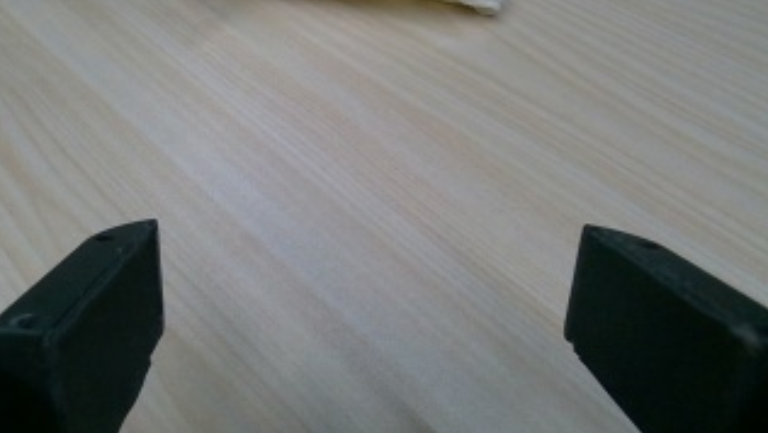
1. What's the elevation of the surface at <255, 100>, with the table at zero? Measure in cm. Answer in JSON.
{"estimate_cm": 0.0}
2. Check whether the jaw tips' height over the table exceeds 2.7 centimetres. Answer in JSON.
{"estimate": true}
